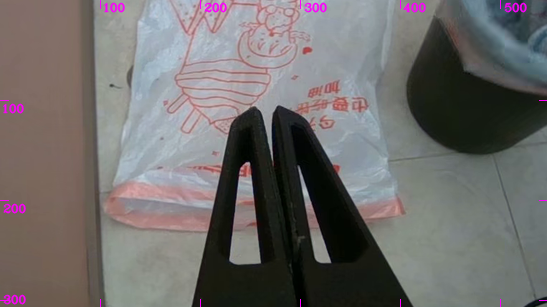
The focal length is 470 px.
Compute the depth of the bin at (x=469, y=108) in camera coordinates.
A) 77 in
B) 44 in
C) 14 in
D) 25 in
D)
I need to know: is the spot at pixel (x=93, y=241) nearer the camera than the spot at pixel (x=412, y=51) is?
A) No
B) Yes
B)
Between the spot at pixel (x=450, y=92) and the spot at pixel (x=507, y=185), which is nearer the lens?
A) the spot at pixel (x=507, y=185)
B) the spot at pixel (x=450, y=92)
B)
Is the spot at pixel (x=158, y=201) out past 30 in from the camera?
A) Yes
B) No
B)
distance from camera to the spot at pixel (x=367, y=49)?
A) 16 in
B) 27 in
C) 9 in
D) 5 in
B)
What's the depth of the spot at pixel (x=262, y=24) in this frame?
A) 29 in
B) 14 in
A)
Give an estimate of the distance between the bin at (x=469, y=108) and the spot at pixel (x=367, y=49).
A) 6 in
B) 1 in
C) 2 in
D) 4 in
A)
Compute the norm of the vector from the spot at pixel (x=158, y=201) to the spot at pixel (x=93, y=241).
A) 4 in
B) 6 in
A)
